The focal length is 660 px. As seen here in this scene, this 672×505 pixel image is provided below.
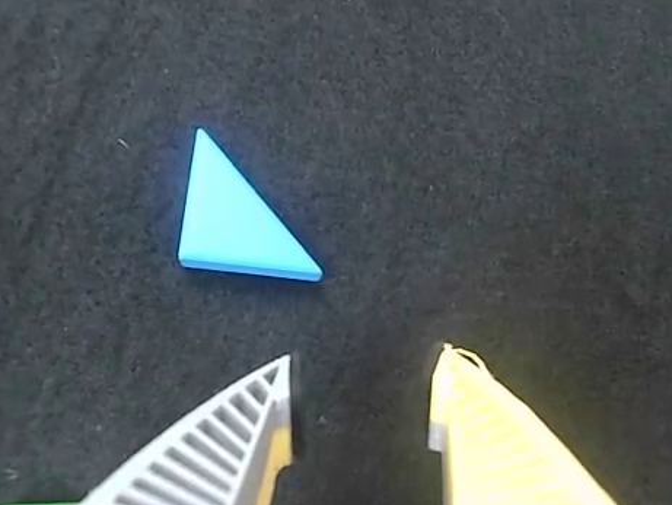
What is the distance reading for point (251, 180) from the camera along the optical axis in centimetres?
17.2

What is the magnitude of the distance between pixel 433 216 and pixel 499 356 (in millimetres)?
40

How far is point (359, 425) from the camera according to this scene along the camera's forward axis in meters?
0.158

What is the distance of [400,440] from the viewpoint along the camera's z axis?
0.519 ft

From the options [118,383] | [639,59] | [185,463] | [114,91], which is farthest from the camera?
[639,59]

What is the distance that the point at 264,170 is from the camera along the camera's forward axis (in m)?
0.173

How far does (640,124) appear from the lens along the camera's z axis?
0.190 m

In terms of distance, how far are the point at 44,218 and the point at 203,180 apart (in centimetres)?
4.0

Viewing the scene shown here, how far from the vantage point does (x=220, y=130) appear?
0.572 feet

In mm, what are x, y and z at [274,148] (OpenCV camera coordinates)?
(-16, -27, 175)

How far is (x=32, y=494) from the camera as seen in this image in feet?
0.474

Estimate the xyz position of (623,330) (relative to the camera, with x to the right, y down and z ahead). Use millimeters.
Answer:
(75, 20, 173)

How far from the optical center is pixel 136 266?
0.529ft

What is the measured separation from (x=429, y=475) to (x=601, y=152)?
0.329 feet

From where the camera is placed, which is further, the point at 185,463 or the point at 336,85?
the point at 336,85

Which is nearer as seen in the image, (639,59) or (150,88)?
(150,88)

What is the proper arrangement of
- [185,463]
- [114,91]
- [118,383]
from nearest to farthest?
[185,463]
[118,383]
[114,91]

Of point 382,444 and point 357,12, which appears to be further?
point 357,12

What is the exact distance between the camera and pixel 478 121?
0.184 m

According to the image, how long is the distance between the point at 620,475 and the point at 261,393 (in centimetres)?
9.8

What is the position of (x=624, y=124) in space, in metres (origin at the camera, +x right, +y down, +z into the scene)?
(0.082, -0.036, 0.190)

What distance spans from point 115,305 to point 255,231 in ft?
0.124

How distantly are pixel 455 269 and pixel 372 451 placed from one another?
51 millimetres
